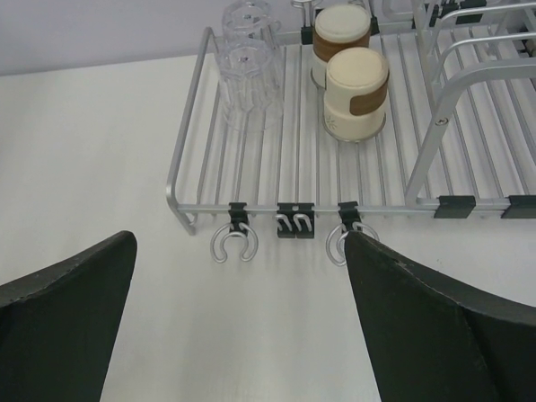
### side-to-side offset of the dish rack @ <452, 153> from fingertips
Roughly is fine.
Right 26 cm

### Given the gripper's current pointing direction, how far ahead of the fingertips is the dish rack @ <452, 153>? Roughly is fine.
24 cm

